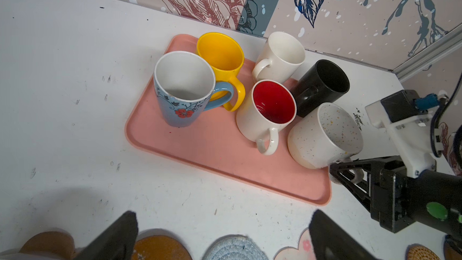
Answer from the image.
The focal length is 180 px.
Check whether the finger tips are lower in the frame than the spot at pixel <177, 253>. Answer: No
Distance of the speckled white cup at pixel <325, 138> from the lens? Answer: 11.2 inches
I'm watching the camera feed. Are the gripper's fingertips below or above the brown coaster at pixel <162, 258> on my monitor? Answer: Above
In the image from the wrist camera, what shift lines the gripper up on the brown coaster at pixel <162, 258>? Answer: Left by 2.9 inches, down by 6.3 inches
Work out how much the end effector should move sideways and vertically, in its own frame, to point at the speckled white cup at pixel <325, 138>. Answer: Right by 6.5 inches, down by 2.8 inches
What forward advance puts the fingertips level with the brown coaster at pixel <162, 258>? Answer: 2.5 inches
